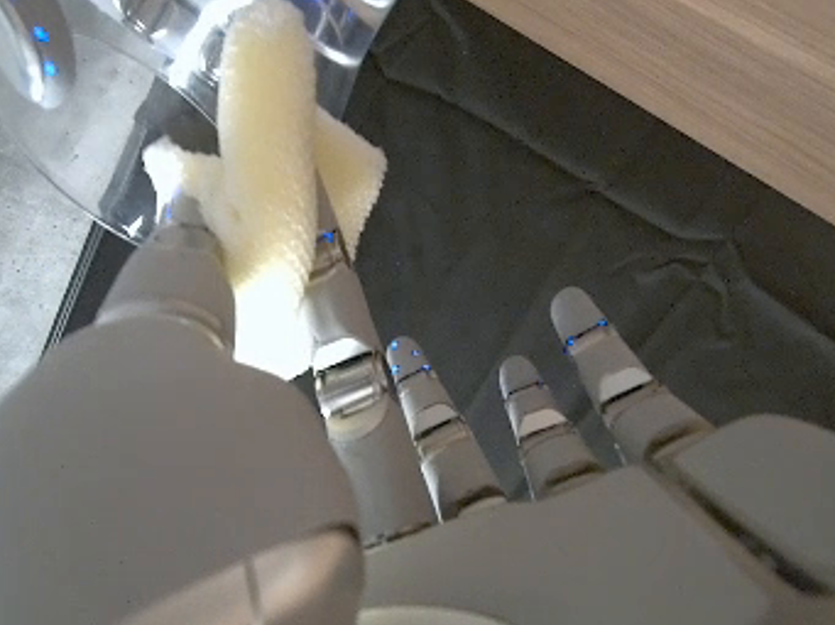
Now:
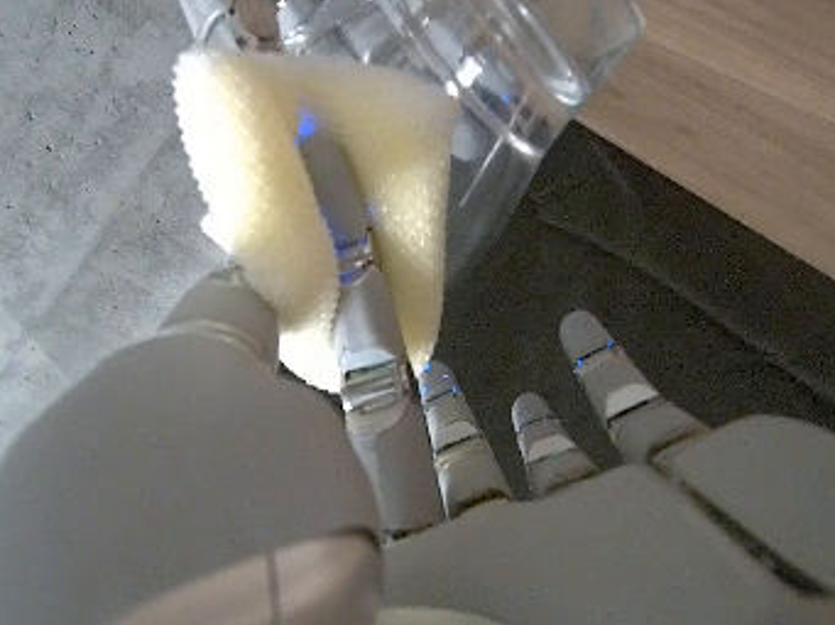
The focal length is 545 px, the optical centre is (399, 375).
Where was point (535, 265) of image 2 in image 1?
[386, 126]
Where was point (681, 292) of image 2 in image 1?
[517, 135]
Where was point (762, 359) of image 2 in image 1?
[584, 187]
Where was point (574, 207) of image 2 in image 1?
[414, 58]
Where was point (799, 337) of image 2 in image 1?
[611, 162]
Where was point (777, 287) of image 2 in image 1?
[592, 118]
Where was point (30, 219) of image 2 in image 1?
out of view
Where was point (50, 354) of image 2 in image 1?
out of view
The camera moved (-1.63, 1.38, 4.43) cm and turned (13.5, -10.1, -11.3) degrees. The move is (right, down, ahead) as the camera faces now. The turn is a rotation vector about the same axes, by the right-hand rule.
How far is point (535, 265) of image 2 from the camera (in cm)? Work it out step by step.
In image 1: (386, 126)
Lens distortion: small, but non-square pixels can throw off triangulation
Estimated depth ≈ 58.6 cm
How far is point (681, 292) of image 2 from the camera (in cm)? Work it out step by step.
In image 1: (517, 135)
Lens distortion: small, but non-square pixels can throw off triangulation
Estimated depth ≈ 48.4 cm
